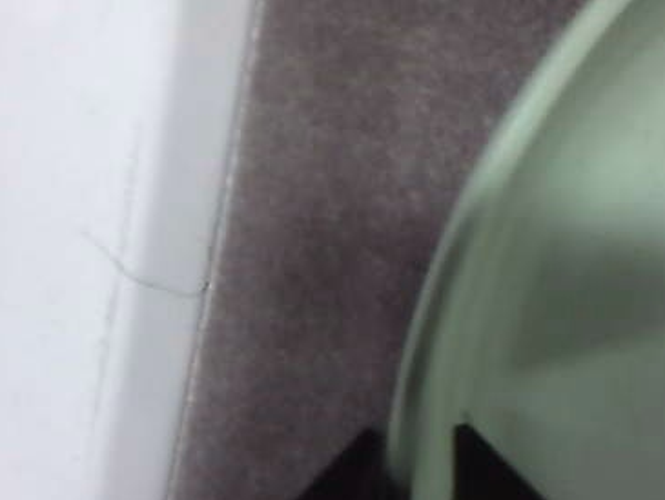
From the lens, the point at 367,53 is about seventeen centimetres away.
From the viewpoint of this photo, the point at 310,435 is eighteen centimetres away.
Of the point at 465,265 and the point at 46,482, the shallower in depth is the point at 465,265.
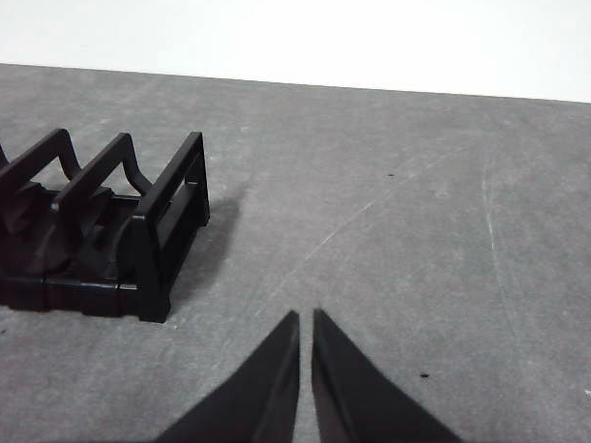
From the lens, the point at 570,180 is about forty-six centimetres away.
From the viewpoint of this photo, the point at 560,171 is forty-seven centimetres away.
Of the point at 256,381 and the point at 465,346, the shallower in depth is the point at 256,381.
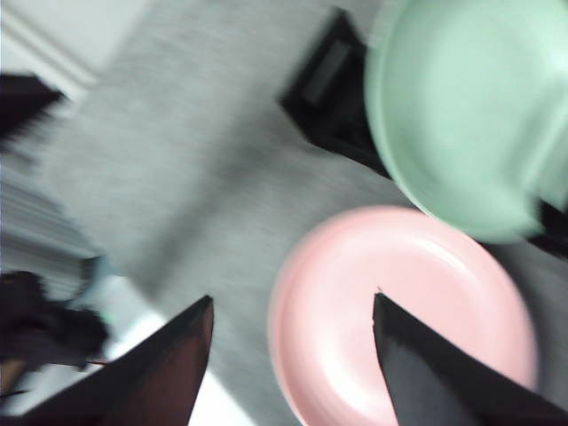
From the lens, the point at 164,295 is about forty-eight centimetres away.
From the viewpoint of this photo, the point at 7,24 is ninety centimetres away.
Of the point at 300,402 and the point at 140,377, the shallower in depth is the point at 140,377.
